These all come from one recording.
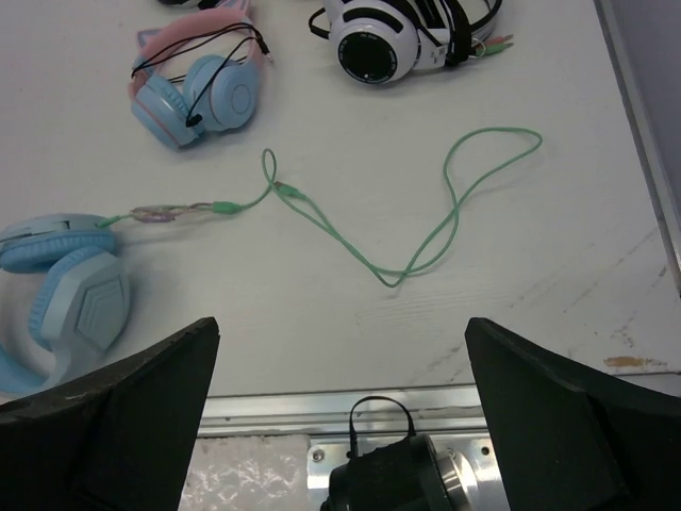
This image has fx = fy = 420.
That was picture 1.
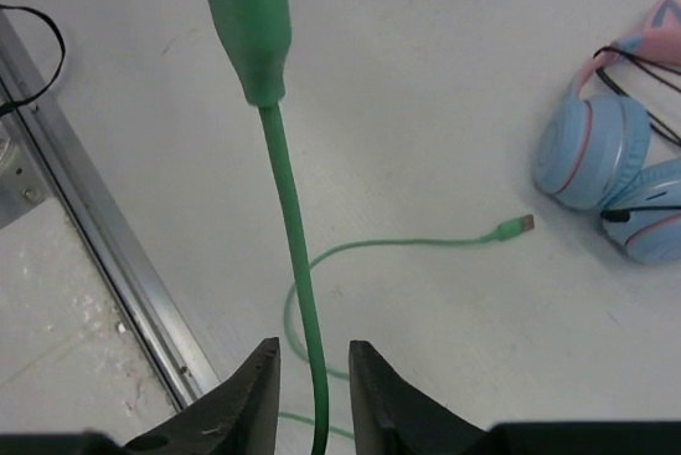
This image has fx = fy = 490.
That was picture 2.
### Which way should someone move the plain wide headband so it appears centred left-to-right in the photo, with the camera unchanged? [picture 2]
left

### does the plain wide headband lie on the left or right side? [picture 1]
left

